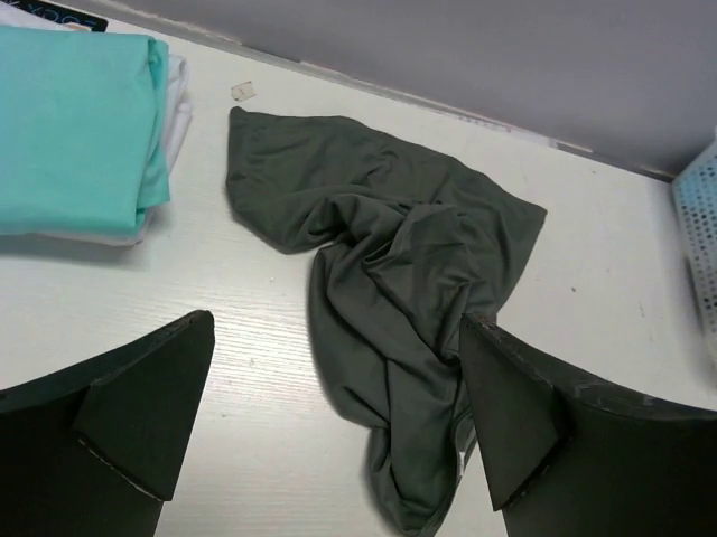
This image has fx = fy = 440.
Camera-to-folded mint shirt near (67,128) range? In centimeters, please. 35.5
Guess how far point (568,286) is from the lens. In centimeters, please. 55.3
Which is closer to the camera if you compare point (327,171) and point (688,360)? point (327,171)
